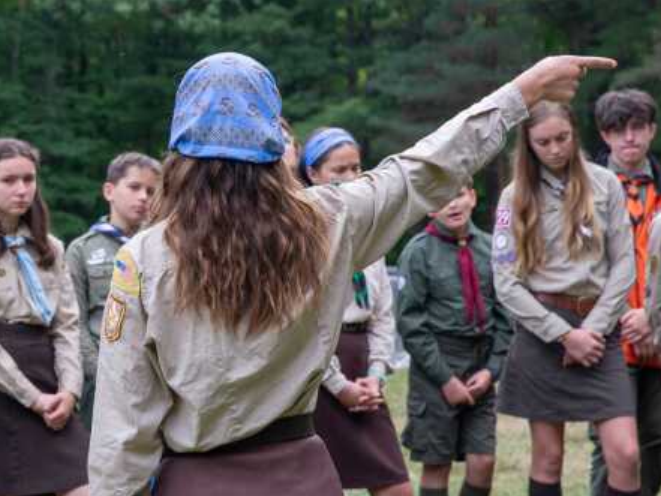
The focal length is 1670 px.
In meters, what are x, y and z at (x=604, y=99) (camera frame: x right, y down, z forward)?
(1.25, -0.68, 7.91)

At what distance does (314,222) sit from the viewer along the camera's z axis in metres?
3.52

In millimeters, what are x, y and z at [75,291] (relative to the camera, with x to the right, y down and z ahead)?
(-1161, 199, 7581)

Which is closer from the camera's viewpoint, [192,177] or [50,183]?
[192,177]

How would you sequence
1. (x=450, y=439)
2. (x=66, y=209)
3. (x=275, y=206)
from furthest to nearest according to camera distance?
(x=66, y=209)
(x=450, y=439)
(x=275, y=206)

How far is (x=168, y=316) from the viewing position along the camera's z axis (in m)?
3.46

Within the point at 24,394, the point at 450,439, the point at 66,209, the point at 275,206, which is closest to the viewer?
the point at 275,206

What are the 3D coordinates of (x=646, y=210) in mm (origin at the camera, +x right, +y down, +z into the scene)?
(1441, -172, 7897)

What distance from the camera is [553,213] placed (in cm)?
733

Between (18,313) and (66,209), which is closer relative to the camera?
(18,313)

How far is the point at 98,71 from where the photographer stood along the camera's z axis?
36.2m

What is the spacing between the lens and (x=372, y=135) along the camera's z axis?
110 feet

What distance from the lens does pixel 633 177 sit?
26.1 feet

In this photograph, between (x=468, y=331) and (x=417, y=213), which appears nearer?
(x=417, y=213)

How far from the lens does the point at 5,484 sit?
255 inches

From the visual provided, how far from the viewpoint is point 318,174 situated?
7.03 m

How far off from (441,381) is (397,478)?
1.08 meters

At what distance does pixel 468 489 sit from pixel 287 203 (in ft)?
15.9

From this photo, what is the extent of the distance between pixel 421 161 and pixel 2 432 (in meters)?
3.39

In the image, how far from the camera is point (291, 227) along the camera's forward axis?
11.4 feet

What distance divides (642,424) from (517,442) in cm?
579

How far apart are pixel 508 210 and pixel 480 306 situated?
86cm

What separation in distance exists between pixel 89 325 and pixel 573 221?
7.39 ft
